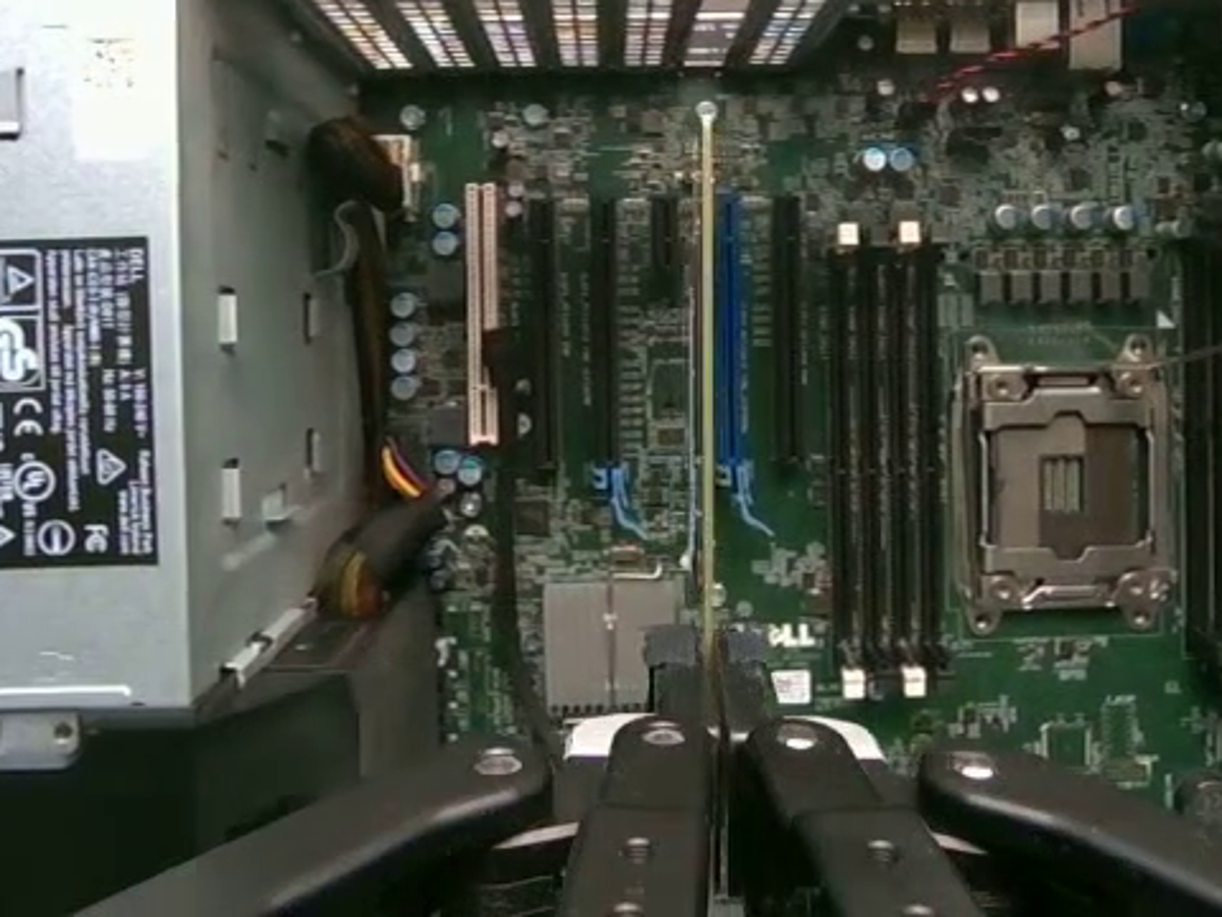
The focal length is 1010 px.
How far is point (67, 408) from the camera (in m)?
0.194
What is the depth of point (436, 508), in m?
0.287
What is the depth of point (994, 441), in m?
0.342
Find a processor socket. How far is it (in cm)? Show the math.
Position in the image: (1060, 447)
Edges: (1062, 368), (1067, 608)
Apparent size = √((1067 − 1062)² + (608 − 368)²) = 240 px
Physical size ≈ 8.2 cm
Distance from the camera = focal length × physical size / apparent size = 1010 × 8.2 / 240 = 34.5 cm
